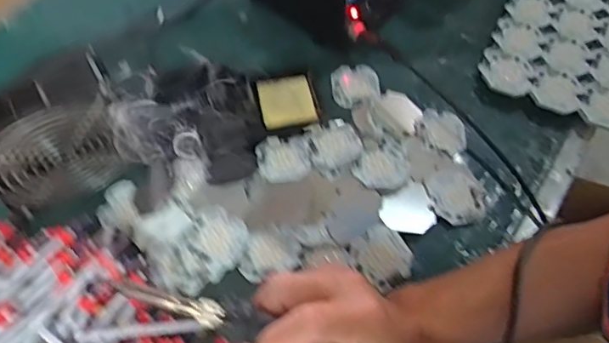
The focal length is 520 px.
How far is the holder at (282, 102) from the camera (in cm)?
50.8
